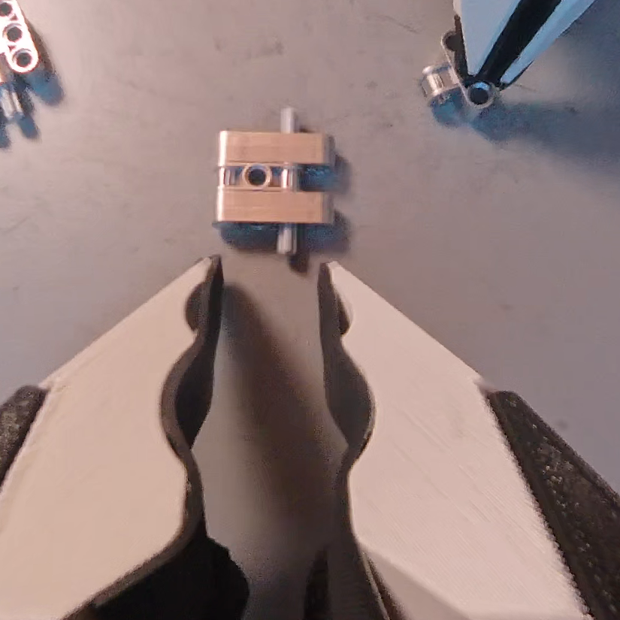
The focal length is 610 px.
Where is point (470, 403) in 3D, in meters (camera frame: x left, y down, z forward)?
(-0.025, 0.015, 0.095)

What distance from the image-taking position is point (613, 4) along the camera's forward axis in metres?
0.176

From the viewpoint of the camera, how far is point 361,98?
0.169 meters

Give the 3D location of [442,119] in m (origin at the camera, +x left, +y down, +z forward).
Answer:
(-0.035, -0.051, 0.168)

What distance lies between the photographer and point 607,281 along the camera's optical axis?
16.0 centimetres

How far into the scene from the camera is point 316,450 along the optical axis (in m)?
0.149

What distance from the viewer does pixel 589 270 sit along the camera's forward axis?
0.527 ft

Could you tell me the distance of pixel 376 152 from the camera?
16.6 centimetres

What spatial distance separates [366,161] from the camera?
0.165 m

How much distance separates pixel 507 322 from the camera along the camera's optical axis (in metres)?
0.157

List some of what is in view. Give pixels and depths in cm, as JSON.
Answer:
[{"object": "scuffed grey tabletop", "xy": [574, 394], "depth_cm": 15.4}]
